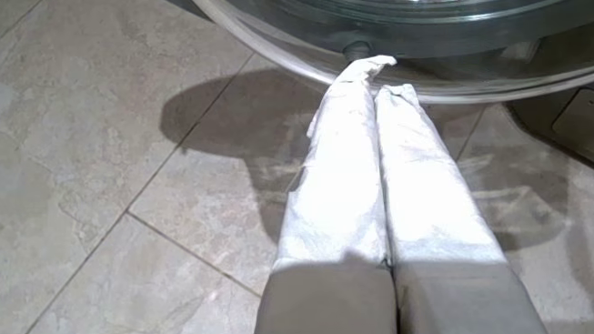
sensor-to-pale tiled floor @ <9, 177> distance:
83.8cm
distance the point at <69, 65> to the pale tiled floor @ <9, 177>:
18.5cm
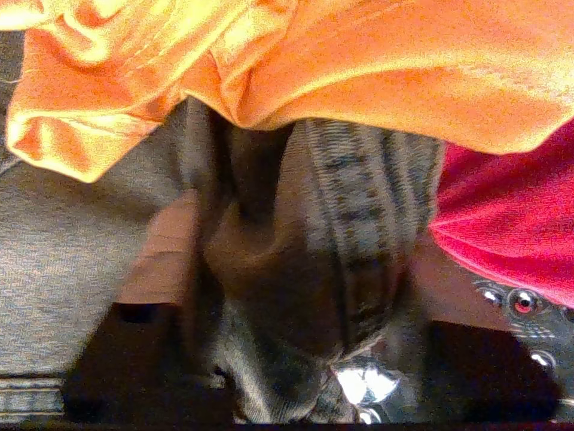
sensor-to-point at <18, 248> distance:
13.3cm
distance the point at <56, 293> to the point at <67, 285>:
0.5cm
